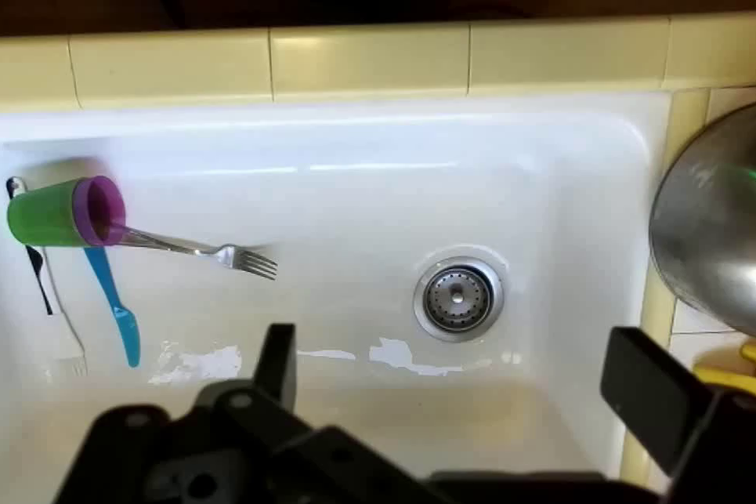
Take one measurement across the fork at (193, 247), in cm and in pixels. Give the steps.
True size ≈ 18.1 cm
Opposite edges: (125, 232), (276, 267)
Size in pixels = √((276 - 125)² + (267 - 232)²) = 155 px
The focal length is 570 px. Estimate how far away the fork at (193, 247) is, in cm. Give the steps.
Distance = focal length × true size / size in pixels = 570 × 18.1 / 155 = 66.6 cm
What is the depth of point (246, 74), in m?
0.453
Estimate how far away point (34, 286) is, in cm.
68.7
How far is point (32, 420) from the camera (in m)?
0.730
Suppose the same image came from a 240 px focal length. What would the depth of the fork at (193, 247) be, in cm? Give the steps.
Distance = focal length × true size / size in pixels = 240 × 18.1 / 155 = 28.0 cm
